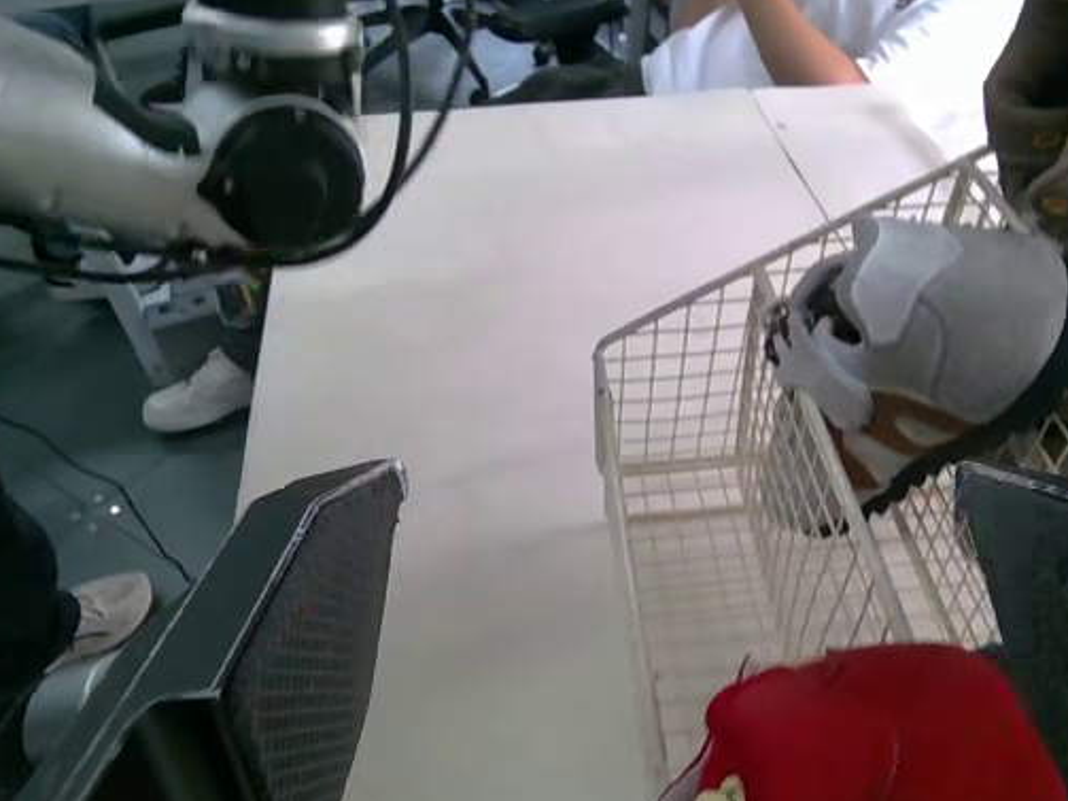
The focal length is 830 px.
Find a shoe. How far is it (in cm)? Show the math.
Position in the image: (933, 338)
Opposite edges: (817, 406), (1056, 248)
Size in pixels = √((1056 − 817)² + (406 − 248)²) = 287 px
True size ≈ 7.6 cm
Depth = focal length × true size / size in pixels = 830 × 7.6 / 287 = 22.0 cm
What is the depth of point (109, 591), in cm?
122.6
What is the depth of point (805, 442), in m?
0.278
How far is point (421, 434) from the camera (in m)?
0.448
